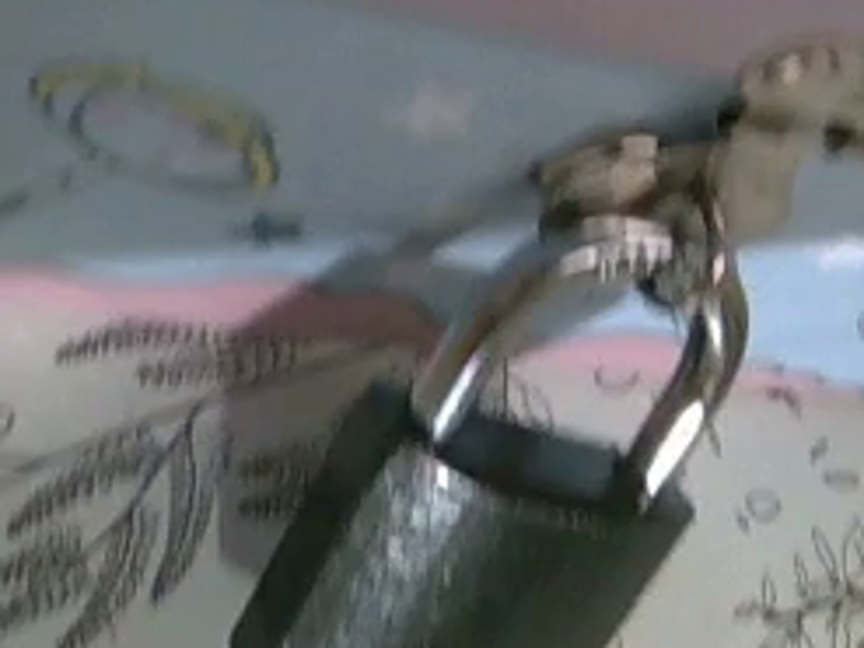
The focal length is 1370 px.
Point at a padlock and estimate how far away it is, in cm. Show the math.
Location: (470, 555)
Edges: (358, 404), (662, 562)
Apparent size = sqrt((662 - 358)^2 + (562 - 404)^2) = 343 px
Physical size ≈ 3.0 cm
Depth = focal length * physical size / apparent size = 1370 * 3.0 / 343 = 12.0 cm
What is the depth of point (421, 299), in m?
0.132
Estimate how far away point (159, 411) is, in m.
0.127
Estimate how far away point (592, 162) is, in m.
0.103
